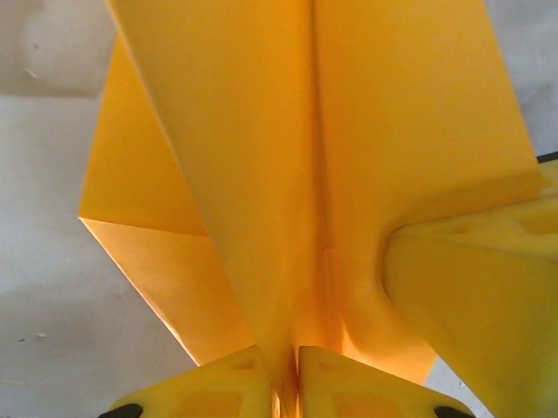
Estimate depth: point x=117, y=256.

About 0.080 metres

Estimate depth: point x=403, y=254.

About 0.079 metres

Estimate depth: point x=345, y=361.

About 0.080 metres

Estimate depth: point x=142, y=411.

About 0.062 metres

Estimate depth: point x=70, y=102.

About 0.073 metres

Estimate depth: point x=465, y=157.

About 0.079 metres

